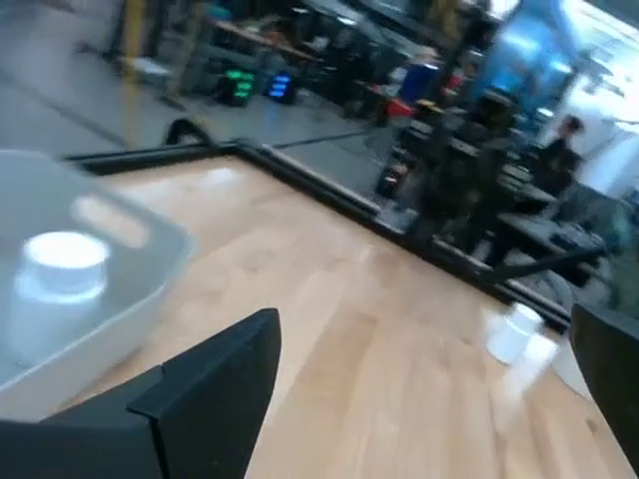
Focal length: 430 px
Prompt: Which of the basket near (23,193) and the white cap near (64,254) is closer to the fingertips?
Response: The white cap

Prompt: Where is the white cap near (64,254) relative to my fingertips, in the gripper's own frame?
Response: Left: 184 mm / down: 30 mm / forward: 120 mm

